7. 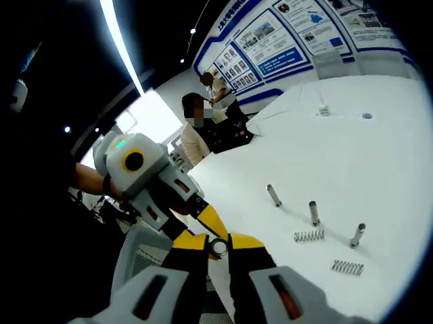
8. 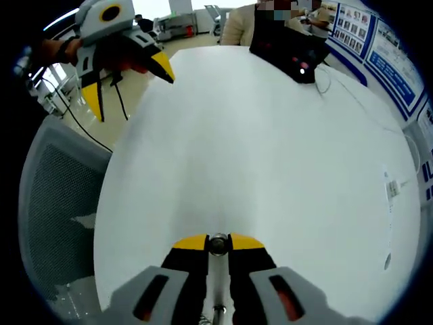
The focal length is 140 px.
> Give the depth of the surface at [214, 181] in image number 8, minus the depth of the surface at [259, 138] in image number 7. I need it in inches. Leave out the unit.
-15
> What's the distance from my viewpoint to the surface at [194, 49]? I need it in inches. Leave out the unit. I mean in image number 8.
15
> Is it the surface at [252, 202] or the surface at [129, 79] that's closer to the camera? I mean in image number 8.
surface at [252, 202]
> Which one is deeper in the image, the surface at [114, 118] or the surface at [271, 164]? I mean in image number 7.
surface at [114, 118]
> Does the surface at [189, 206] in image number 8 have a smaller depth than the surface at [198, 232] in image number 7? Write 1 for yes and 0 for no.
1
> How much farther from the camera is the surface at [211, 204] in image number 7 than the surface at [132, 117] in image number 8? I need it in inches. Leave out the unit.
7
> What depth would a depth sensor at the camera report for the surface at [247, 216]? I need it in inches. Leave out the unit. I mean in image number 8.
6
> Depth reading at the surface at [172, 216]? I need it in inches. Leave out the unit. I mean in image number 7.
6
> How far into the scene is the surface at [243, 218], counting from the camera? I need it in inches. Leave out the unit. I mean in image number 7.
12
